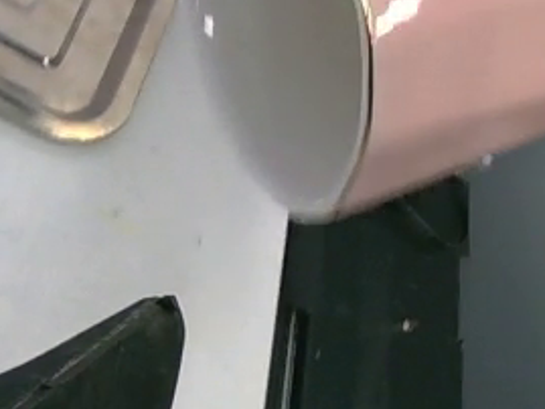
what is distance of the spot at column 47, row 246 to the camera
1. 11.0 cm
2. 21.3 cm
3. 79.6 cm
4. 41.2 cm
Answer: 4. 41.2 cm
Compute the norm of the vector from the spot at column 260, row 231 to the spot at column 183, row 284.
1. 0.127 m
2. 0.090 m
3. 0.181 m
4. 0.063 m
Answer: 4. 0.063 m
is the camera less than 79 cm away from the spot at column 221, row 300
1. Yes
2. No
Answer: 1. Yes
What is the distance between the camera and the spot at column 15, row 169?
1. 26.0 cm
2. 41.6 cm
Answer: 2. 41.6 cm
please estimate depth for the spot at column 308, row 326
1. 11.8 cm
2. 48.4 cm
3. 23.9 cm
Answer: 2. 48.4 cm
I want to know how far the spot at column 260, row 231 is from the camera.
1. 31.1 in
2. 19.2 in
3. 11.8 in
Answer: 2. 19.2 in
